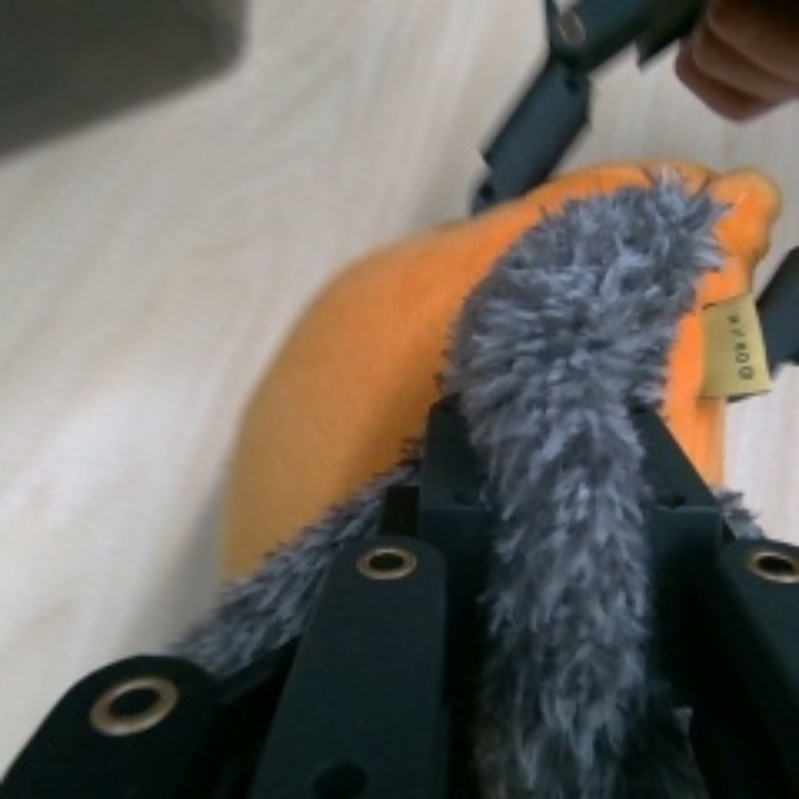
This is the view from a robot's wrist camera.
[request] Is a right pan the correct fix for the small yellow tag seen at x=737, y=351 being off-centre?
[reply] Yes
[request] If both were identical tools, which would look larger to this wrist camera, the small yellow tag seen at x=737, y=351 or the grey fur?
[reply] The grey fur
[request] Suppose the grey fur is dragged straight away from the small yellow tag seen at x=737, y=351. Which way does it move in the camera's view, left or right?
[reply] Left
